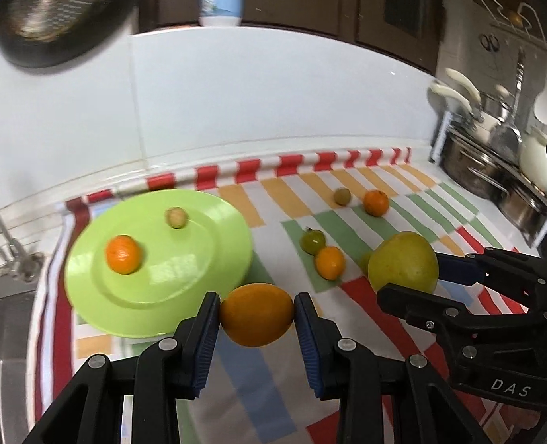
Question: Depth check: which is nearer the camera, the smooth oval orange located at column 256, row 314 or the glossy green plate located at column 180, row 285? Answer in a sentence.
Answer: Looking at the smooth oval orange located at column 256, row 314 and the glossy green plate located at column 180, row 285, what sits nearer the lens is the smooth oval orange.

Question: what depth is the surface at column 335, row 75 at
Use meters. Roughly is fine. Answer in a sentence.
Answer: The estimated depth of the surface at column 335, row 75 from the camera is 0.36 meters.

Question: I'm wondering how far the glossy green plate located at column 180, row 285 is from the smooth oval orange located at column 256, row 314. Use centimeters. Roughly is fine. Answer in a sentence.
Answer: The direct distance between the smooth oval orange located at column 256, row 314 and the glossy green plate located at column 180, row 285 works out to 15 centimeters.

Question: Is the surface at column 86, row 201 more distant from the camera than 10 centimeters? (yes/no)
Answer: yes

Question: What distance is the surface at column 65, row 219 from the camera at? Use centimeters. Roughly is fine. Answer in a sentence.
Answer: In camera coordinates, the surface at column 65, row 219 has a depth of 28 centimeters.

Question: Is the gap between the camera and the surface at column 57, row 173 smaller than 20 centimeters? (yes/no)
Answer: no

